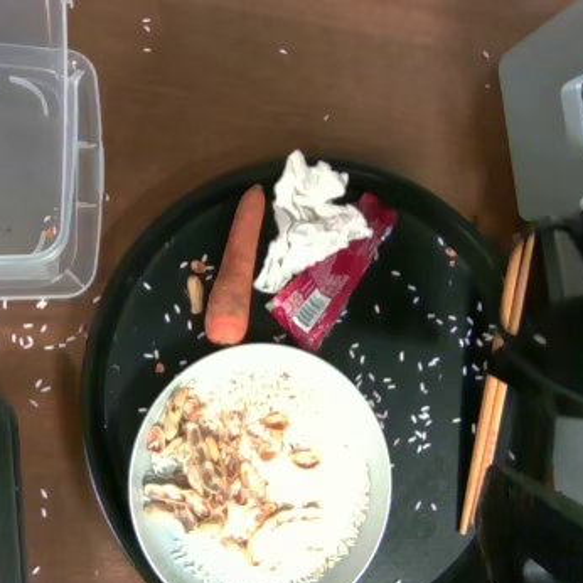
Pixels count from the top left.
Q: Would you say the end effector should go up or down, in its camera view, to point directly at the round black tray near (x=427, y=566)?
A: down
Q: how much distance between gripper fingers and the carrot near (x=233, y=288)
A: 29.4cm
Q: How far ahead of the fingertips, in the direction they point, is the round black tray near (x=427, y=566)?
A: 21.0cm
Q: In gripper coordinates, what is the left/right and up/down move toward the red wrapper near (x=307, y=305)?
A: right by 6.9cm, then down by 11.2cm
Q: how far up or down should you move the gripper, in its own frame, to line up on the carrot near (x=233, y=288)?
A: down by 8.8cm
